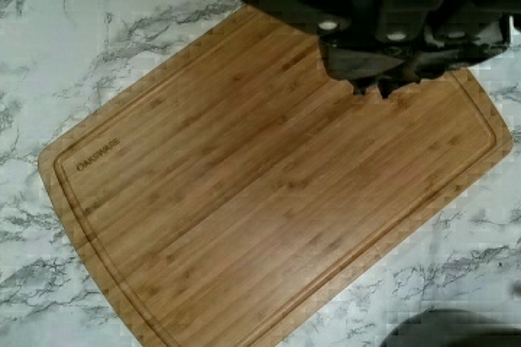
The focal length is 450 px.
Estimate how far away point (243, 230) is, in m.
0.434
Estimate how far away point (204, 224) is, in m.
0.436
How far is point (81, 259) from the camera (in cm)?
43.4
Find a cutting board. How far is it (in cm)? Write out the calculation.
Location: (271, 195)
Edges: (187, 47), (355, 277)
Size in the image = √((355 - 187)² + (277 - 47)²) = 285 px
Physical size ≈ 29.3 cm
Depth = focal length × physical size / size in the image = 450 × 29.3 / 285 = 46.3 cm
